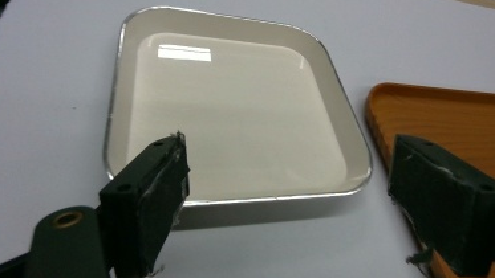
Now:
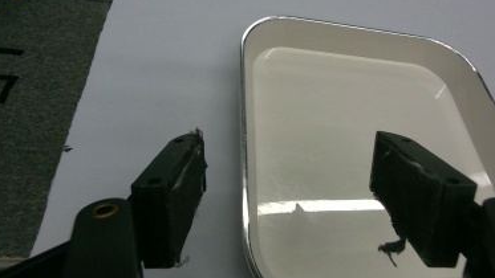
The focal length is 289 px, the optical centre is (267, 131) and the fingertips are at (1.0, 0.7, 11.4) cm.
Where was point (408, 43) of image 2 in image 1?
[274, 29]
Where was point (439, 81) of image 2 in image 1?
[303, 60]
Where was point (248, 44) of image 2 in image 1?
[128, 32]
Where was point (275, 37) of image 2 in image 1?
[155, 25]
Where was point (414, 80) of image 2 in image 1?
[283, 59]
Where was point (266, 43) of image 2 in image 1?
[147, 30]
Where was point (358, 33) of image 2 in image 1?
[231, 21]
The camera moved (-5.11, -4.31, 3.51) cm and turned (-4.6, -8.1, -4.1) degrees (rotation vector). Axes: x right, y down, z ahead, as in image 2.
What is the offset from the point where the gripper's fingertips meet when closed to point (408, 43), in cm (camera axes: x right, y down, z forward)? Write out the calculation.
Match in image 1: (274, 29)
Lens distortion: small
Corrected for the turn = (274, 29) rotated by (4.6, 8.1, 4.1) degrees = (325, 3)
Shift in x = 325 - 408 = -83 px
Pixels from centre = 325 - 267 = 58 px
Depth = (focal length * move right - pixels from centre * move ahead) / shift = (289 * (-5.11) - 58 * 3.51) / (-83) = (-1476.79 - 203.58) / (-83) = -1680.37 / (-83) = 20.2 cm
Right of the camera = (x - centre x) * depth / focal length = (408 - 267) * 20.2 / 289 = 9.9 cm
Down from the camera = (y - centre y) * depth / focal length = (43 - 131) * 20.2 / 289 = -6.2 cm
From the fingertips = (right, down, depth) - fingertips = (9.9, -6.2, 20.2) - (1.0, 0.7, 11.4) = (8.9, -6.9, 8.8) cm
Would the fingertips close on that exact spot? no
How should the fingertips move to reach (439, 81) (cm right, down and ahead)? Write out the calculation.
Match in image 1: (303, 60)
Lens distortion: small
Corrected for the turn = (303, 60) rotated by (4.6, 8.1, 4.1) degrees = (353, 37)
Shift in x = 353 - 439 = -86 px
Pixels from centre = 353 - 267 = 86 px
Depth = (focal length * move right - pixels from centre * move ahead) / shift = (289 * (-5.11) - 86 * 3.51) / (-86) = (-1476.79 - 301.86) / (-86) = -1778.65 / (-86) = 20.7 cm
Right of the camera ~ 12.5 cm
Down from the camera ~ -3.6 cm
From the fingertips = (right, down, depth) - fingertips = (12.5, -3.6, 20.7) - (1.0, 0.7, 11.4) = (11.5, -4.3, 9.3) cm
Would the fingertips close on that exact spot? no
